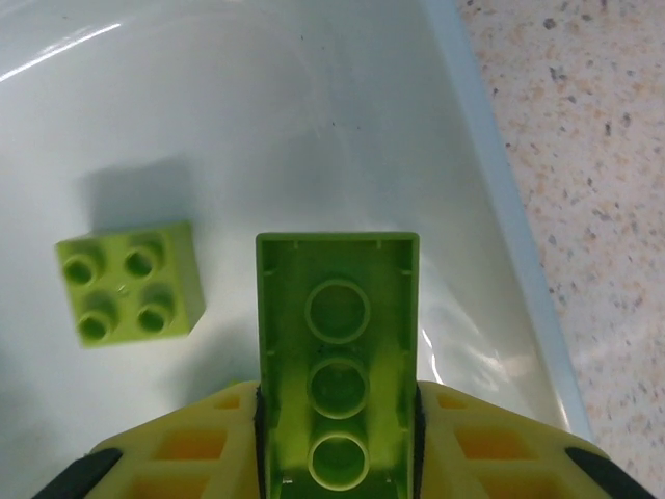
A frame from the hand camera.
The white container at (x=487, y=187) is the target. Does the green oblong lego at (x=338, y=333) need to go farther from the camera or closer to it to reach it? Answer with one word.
farther
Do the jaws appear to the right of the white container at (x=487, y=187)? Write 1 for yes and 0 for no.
0
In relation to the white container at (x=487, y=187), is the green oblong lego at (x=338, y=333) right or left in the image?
left
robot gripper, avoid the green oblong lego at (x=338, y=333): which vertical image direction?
down
